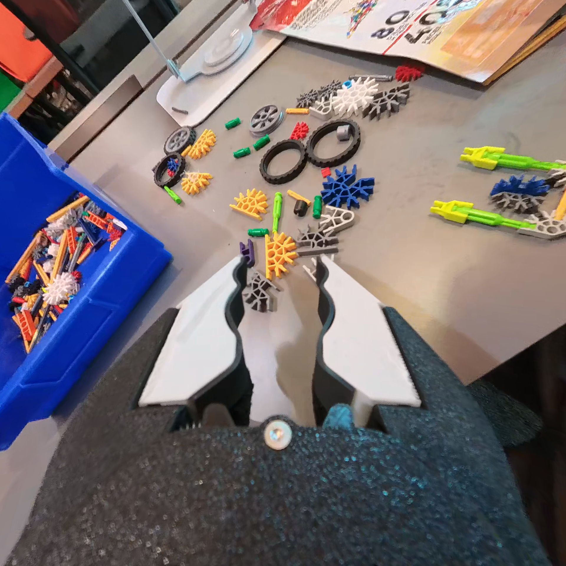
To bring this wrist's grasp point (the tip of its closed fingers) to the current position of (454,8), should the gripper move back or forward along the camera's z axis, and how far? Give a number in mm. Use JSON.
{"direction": "forward", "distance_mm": 24}

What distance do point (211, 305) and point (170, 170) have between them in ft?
0.822

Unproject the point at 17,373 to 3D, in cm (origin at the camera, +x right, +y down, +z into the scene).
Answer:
(-19.3, 6.6, 17.2)

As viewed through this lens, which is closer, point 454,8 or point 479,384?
point 479,384

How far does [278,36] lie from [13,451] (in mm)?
523

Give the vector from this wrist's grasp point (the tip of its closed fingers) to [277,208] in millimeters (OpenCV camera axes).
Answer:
(-5, -45, 40)

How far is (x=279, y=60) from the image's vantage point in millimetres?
275

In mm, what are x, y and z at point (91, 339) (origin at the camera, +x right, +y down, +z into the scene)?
(-154, 45, 190)

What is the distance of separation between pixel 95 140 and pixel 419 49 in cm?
50.5

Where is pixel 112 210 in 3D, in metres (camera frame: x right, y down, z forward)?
(-0.116, -0.050, 0.162)

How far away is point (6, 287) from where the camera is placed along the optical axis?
1.074ft

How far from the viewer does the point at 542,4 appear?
15.0 centimetres

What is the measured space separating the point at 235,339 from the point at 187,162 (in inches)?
10.73

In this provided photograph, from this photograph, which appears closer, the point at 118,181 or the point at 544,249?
the point at 544,249

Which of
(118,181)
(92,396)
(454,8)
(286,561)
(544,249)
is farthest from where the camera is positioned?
(118,181)

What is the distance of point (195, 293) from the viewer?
101mm

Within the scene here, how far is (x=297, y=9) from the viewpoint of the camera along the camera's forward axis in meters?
0.280

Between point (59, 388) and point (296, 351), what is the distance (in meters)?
0.205

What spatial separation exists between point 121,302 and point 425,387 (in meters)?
0.216

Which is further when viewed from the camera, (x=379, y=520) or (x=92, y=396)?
(x=92, y=396)

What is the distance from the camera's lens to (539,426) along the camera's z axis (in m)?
0.183

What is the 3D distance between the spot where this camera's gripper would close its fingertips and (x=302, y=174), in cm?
9.2

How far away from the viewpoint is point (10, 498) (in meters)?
0.204

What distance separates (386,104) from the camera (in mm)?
185

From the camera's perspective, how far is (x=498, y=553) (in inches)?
1.46

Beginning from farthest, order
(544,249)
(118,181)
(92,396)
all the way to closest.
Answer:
(118,181) > (544,249) > (92,396)

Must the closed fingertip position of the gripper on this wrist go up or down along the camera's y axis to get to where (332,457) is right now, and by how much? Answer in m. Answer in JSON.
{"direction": "down", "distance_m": 0.050}
